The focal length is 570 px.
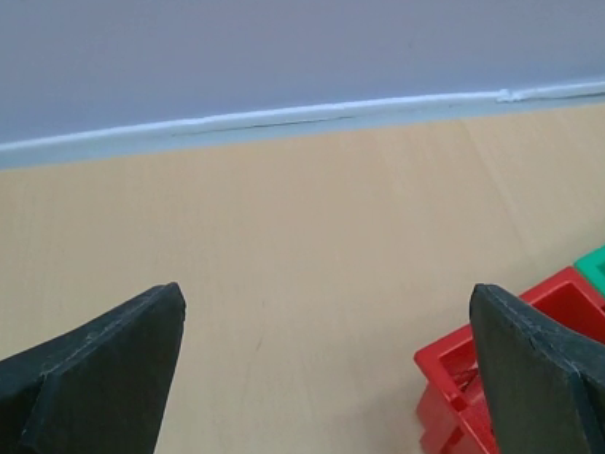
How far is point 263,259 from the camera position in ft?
1.408

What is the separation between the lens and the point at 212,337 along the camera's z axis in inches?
15.34

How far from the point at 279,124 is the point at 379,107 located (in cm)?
9.7

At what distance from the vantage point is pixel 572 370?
0.084 m

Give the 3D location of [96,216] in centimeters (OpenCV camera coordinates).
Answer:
(-15.8, -0.8, 45.5)

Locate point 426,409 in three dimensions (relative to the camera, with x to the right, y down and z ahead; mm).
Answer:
(73, 108, 331)

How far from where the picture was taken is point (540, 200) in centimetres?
46.5

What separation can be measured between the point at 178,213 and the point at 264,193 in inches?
2.74

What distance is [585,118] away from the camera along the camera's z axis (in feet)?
1.737

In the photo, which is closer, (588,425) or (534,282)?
(588,425)

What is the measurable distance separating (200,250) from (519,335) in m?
0.347

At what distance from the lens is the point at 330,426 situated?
35.1 centimetres

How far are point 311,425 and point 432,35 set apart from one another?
0.345m

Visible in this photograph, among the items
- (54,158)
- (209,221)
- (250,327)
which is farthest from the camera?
(54,158)

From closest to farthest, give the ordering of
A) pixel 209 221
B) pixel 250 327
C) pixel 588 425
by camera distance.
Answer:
1. pixel 588 425
2. pixel 250 327
3. pixel 209 221

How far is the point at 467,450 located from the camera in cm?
30.0

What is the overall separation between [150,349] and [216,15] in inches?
14.84

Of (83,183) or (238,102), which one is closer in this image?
(83,183)

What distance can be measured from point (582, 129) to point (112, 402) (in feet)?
1.720

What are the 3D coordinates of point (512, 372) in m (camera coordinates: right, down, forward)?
(0.044, 0.030, 0.115)

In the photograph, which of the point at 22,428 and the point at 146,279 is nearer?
the point at 22,428

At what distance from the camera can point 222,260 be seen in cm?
42.8

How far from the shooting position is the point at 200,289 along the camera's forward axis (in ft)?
1.355
